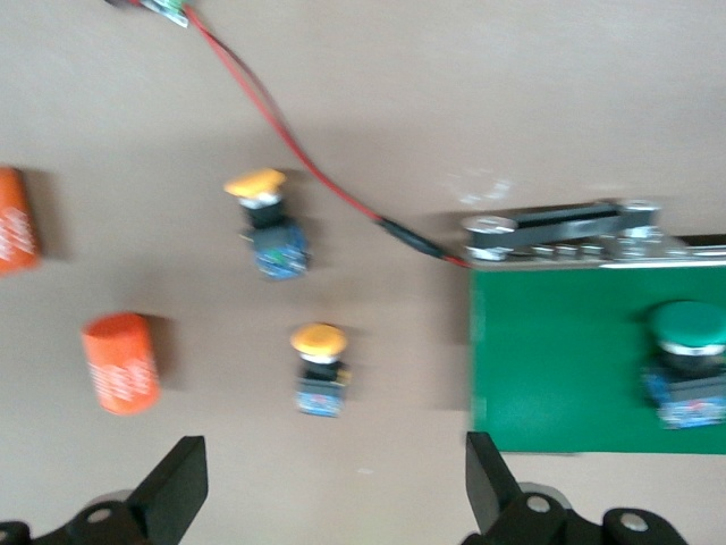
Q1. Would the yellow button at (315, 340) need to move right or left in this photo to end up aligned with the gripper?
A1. Right

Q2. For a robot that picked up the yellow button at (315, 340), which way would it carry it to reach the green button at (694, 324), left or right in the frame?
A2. Right

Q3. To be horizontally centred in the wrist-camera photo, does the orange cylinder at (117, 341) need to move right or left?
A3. Right

